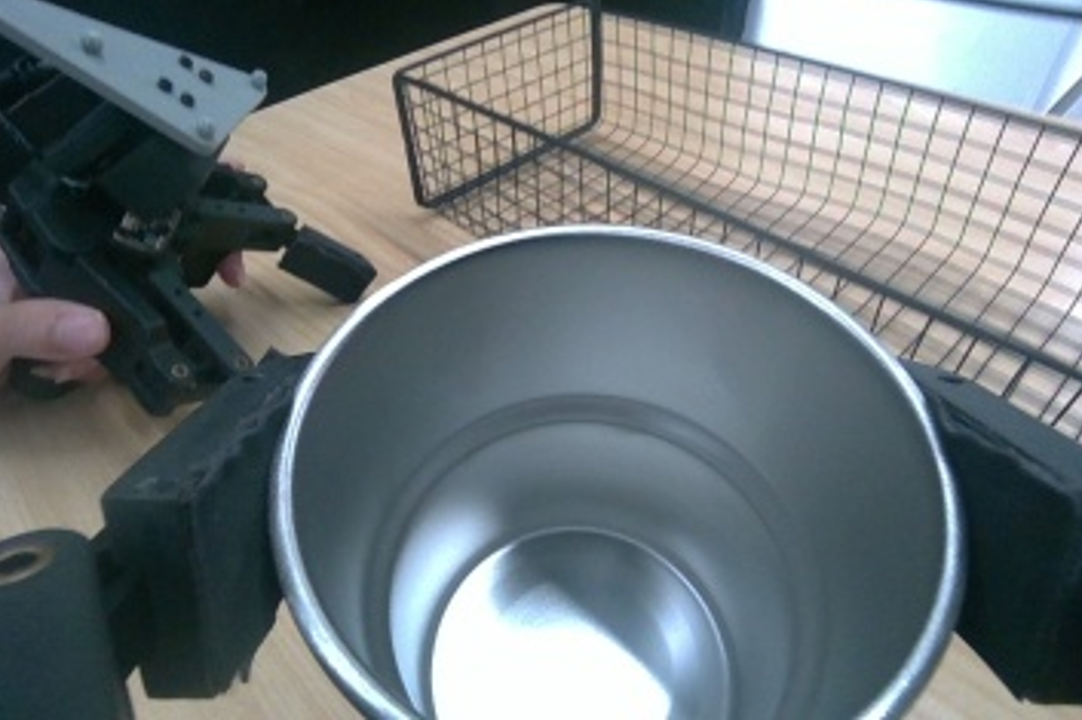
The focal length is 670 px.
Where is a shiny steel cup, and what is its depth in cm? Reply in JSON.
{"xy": [617, 522], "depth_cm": 12.4}
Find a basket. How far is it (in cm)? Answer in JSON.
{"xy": [979, 222], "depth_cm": 34.1}
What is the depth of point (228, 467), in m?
0.066
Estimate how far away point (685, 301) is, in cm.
9.3
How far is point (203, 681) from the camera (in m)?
0.065
